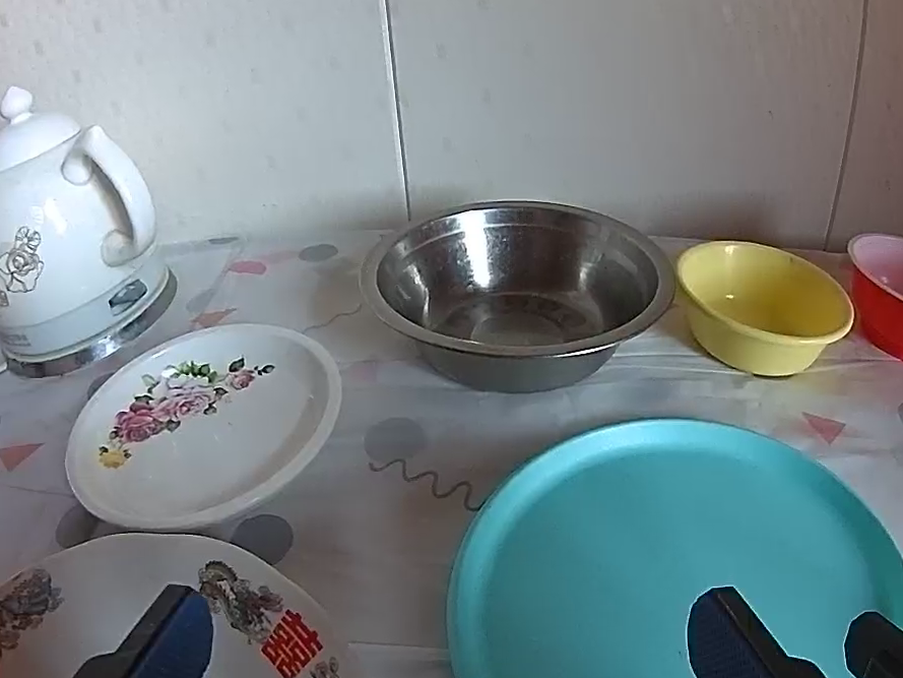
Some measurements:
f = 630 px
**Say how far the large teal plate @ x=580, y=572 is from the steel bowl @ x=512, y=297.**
Around 21.7cm, point to point.

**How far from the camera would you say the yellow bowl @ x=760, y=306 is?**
It's about 37.9cm away.

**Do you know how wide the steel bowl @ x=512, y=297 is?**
I'd put it at 16.4cm.

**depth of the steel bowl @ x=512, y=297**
It's roughly 41.2cm from the lens.

